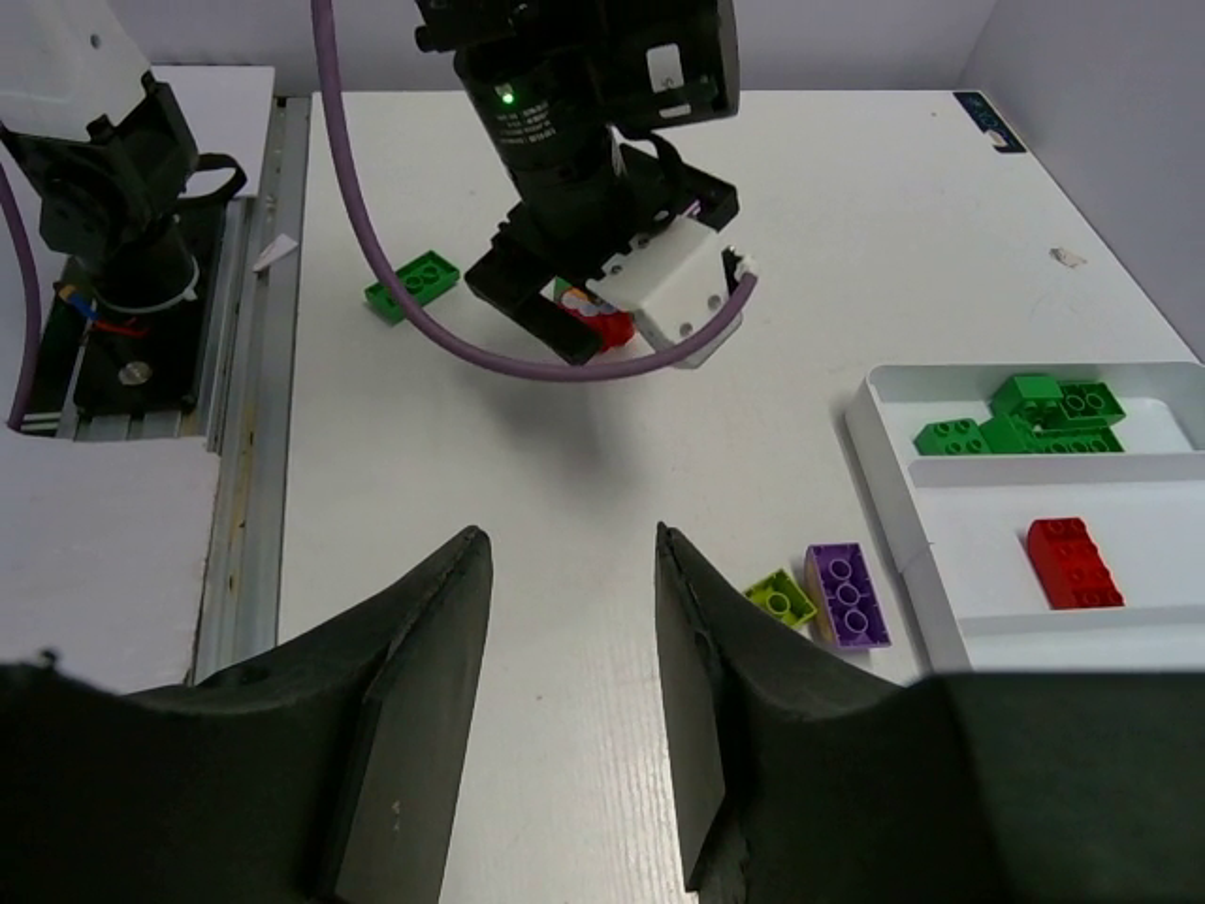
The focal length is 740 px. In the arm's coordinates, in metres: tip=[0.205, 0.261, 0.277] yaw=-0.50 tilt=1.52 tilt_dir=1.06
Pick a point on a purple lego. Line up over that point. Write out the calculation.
Purple lego: at (835, 575)
Going straight down, the gripper lands at: (522, 811)
Error right in the picture ≈ 0.170 m
Error up in the picture ≈ 0.124 m
Picture right, in the arm's axes = (cos(yaw), sin(yaw)) = (cos(-0.50), sin(-0.50)) = (0.878, -0.479)
Picture up, in the arm's axes = (-sin(yaw), cos(yaw)) = (0.479, 0.878)
Move = error right * picture right + error up * picture up = 0.170 * (0.878, -0.479) + 0.124 * (0.479, 0.878) = (0.209, 0.027) m
Target = tip + move = (0.205, 0.261) + (0.209, 0.027) = (0.414, 0.288) m
Distance to move = sqrt(0.209^2 + 0.027^2) = 0.211 m
Already lined up (within 0.02 m)? 0.211 >= 0.02, so no
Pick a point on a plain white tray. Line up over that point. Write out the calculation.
Plain white tray: at (955, 516)
Going straight down, the gripper lands at: (522, 811)
Error right in the picture ≈ 0.269 m
Error up in the picture ≈ 0.180 m
Picture right, in the arm's axes = (cos(yaw), sin(yaw)) = (cos(-0.50), sin(-0.50)) = (0.878, -0.479)
Picture up, in the arm's axes = (-sin(yaw), cos(yaw)) = (0.479, 0.878)
Move = error right * picture right + error up * picture up = 0.269 * (0.878, -0.479) + 0.180 * (0.479, 0.878) = (0.322, 0.029) m
Target = tip + move = (0.205, 0.261) + (0.322, 0.029) = (0.527, 0.290) m
Distance to move = sqrt(0.322^2 + 0.029^2) = 0.323 m
Already lined up (within 0.02 m)? 0.323 >= 0.02, so no
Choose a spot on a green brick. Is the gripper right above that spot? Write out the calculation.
Green brick: at (947, 437)
Going straight down, the gripper lands at: (522, 811)
Error right in the picture ≈ 0.268 m
Error up in the picture ≈ 0.231 m
Picture right, in the arm's axes = (cos(yaw), sin(yaw)) = (cos(-0.50), sin(-0.50)) = (0.878, -0.479)
Picture up, in the arm's axes = (-sin(yaw), cos(yaw)) = (0.479, 0.878)
Move = error right * picture right + error up * picture up = 0.268 * (0.878, -0.479) + 0.231 * (0.479, 0.878) = (0.346, 0.074) m
Target = tip + move = (0.205, 0.261) + (0.346, 0.074) = (0.551, 0.335) m
Distance to move = sqrt(0.346^2 + 0.074^2) = 0.354 m
Lined up (within 0.02 m)? 0.354 >= 0.02, so no
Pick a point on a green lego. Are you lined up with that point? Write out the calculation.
Green lego: at (776, 594)
Going straight down, the gripper lands at: (522, 811)
Error right in the picture ≈ 0.135 m
Error up in the picture ≈ 0.112 m
Picture right, in the arm's axes = (cos(yaw), sin(yaw)) = (cos(-0.50), sin(-0.50)) = (0.878, -0.479)
Picture up, in the arm's axes = (-sin(yaw), cos(yaw)) = (0.479, 0.878)
Move = error right * picture right + error up * picture up = 0.135 * (0.878, -0.479) + 0.112 * (0.479, 0.878) = (0.172, 0.034) m
Target = tip + move = (0.205, 0.261) + (0.172, 0.034) = (0.377, 0.295) m
Distance to move = sqrt(0.172^2 + 0.034^2) = 0.175 m
Lined up (within 0.02 m)? 0.175 >= 0.02, so no
